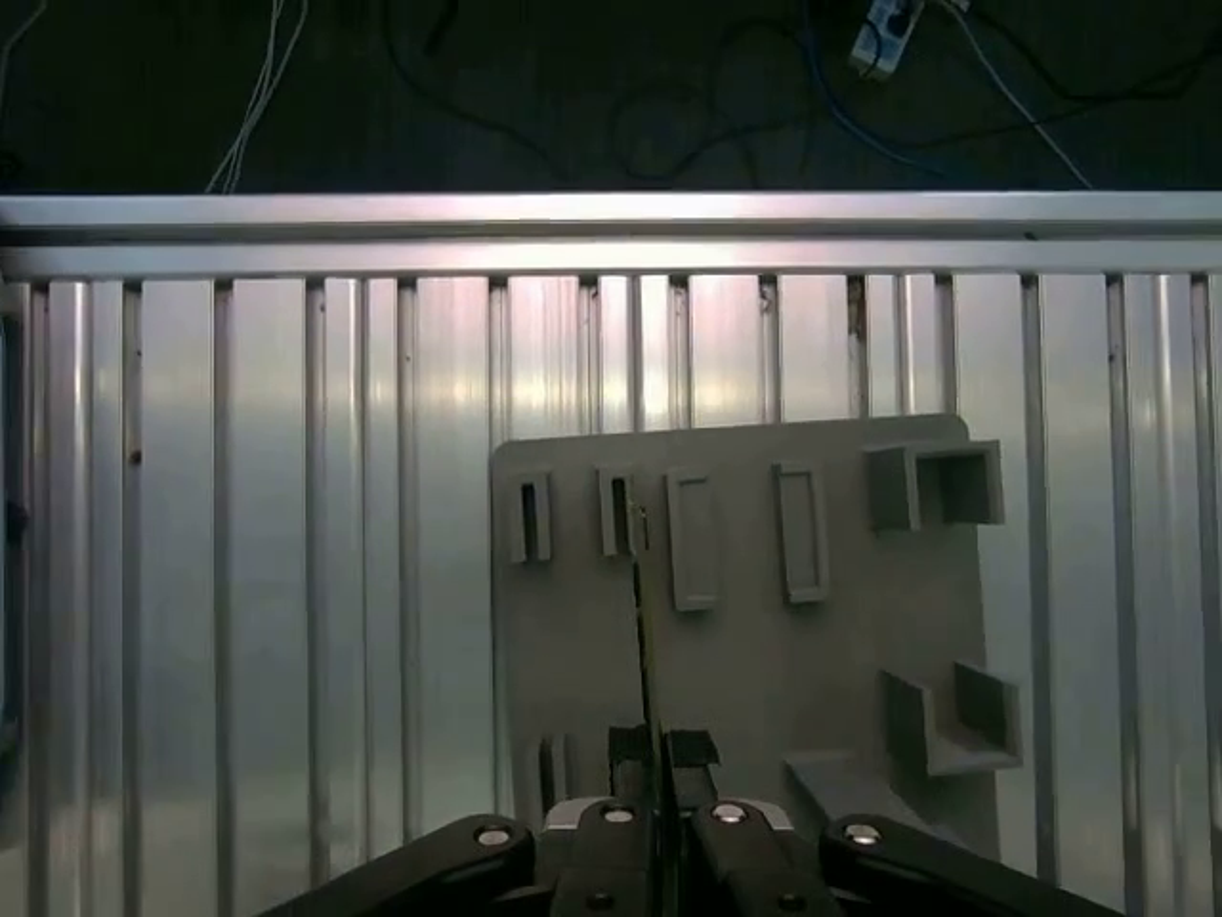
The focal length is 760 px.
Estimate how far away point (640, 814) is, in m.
0.11
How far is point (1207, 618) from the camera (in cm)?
33.5
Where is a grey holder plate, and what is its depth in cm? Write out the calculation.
Location: (812, 568)
Edges: (497, 661), (981, 632)
Size in pixels = √((981 − 497)² + (661 − 632)²) = 485 px
Actual size ≈ 20.8 cm
Distance = focal length × actual size / size in pixels = 760 × 20.8 / 485 = 32.6 cm
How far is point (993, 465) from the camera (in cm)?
28.9
